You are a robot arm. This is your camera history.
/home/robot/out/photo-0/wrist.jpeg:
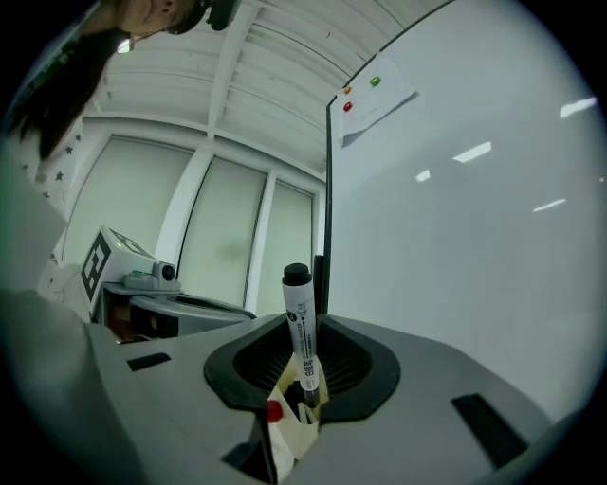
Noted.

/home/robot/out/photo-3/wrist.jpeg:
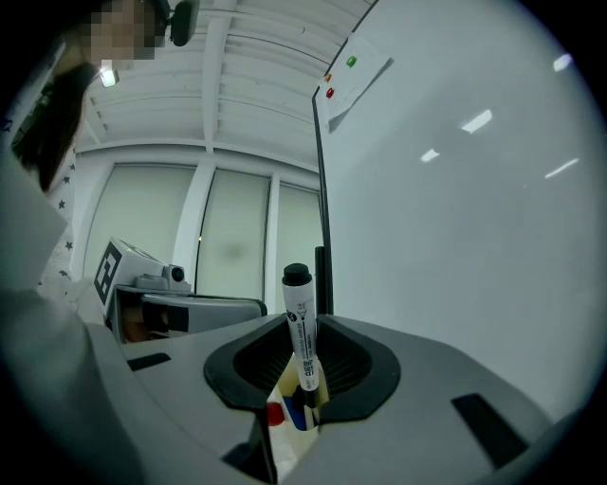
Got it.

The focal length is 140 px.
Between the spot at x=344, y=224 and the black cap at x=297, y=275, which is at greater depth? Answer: the spot at x=344, y=224
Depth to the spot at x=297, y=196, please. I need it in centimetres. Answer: 196.0 centimetres
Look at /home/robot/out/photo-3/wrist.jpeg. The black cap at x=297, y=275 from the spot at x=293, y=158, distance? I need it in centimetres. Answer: 195.3 centimetres
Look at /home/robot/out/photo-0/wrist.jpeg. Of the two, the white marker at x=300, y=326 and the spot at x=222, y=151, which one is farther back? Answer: the spot at x=222, y=151
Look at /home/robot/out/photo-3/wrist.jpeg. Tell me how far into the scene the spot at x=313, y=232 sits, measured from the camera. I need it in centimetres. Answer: 195.9 centimetres
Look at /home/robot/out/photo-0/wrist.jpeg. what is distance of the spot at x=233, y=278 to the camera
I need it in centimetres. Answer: 149.2 centimetres
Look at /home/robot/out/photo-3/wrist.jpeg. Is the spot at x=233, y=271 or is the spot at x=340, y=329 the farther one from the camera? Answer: the spot at x=233, y=271
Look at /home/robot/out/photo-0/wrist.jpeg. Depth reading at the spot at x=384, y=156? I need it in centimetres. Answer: 18.4 centimetres
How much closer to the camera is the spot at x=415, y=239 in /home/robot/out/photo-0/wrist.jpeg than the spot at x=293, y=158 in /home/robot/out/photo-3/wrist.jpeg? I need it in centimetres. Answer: 156.4 centimetres
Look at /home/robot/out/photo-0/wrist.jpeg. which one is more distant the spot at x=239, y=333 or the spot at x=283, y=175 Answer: the spot at x=283, y=175
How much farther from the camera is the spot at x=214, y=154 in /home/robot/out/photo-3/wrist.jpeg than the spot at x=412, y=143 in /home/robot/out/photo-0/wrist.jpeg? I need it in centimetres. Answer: 133.6 centimetres
